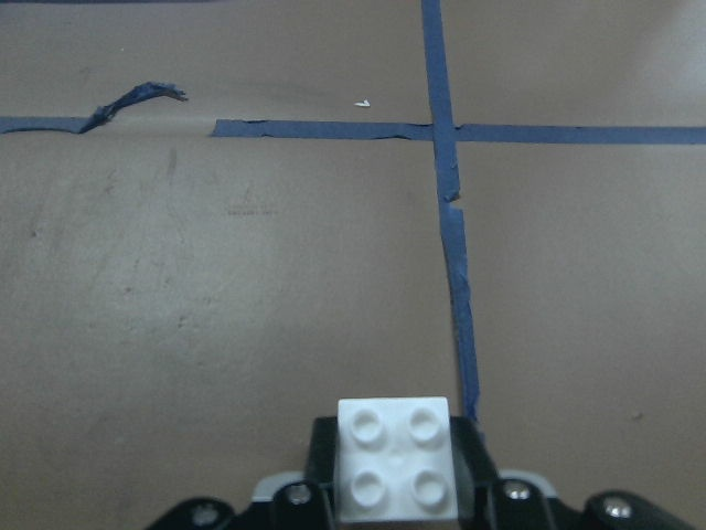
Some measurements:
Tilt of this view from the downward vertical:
27 deg
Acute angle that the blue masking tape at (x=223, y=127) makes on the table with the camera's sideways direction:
1 deg
